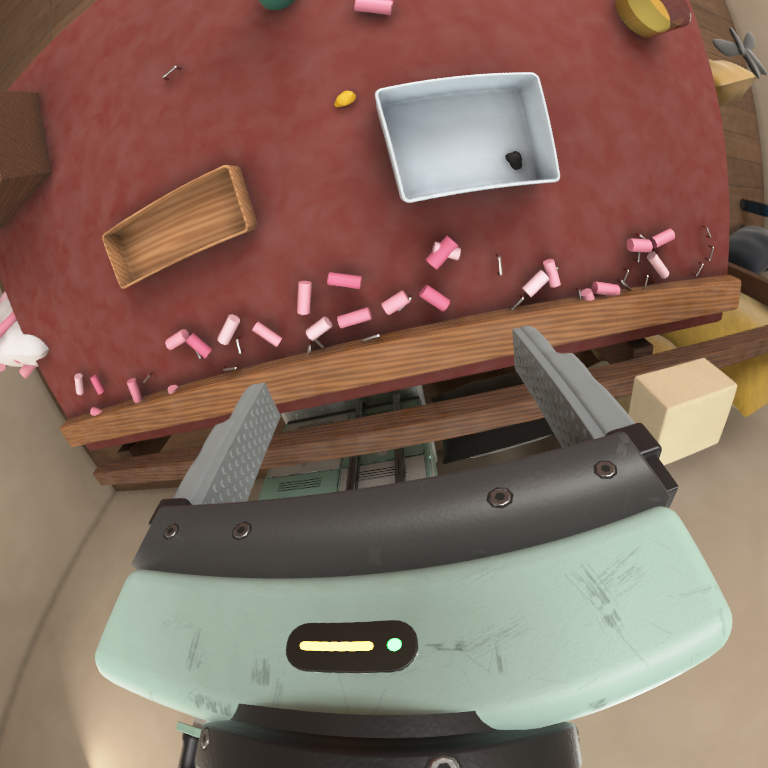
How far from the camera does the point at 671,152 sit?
0.382 m

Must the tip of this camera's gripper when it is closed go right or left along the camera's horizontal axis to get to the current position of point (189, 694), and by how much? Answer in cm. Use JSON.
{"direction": "left", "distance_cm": 3.2}

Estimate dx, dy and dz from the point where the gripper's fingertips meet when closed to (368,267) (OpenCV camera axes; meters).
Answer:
(-0.026, -0.177, 0.374)

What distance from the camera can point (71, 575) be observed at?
1.307m

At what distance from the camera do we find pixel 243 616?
0.045 m

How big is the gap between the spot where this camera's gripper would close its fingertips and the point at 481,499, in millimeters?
99

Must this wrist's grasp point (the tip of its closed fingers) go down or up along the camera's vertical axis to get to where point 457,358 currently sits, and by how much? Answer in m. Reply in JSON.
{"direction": "up", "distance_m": 0.037}

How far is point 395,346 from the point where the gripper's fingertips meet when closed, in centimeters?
39.8

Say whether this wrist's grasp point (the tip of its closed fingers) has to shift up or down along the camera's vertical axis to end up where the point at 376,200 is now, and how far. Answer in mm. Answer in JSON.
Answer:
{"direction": "up", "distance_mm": 268}

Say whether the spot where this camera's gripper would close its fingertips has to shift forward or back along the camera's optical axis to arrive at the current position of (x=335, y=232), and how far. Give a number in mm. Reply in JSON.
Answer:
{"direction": "forward", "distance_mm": 345}

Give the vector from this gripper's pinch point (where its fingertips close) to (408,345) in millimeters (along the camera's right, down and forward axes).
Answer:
(36, -56, 393)

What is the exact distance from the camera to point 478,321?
1.743 ft

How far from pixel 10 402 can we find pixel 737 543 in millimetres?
3583

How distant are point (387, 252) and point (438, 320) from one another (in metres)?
0.140

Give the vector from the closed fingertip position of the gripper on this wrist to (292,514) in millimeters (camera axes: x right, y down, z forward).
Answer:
(-20, 30, -88)

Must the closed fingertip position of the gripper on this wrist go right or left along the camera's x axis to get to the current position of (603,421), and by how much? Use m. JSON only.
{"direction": "right", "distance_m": 0.056}

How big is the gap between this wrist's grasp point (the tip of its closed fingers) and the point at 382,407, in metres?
1.157

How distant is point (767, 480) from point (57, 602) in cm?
370.0

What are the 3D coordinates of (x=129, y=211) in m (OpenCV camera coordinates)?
(-0.451, -0.306, 0.457)

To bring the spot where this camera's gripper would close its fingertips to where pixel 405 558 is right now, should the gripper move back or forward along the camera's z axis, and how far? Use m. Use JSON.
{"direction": "back", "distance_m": 0.101}
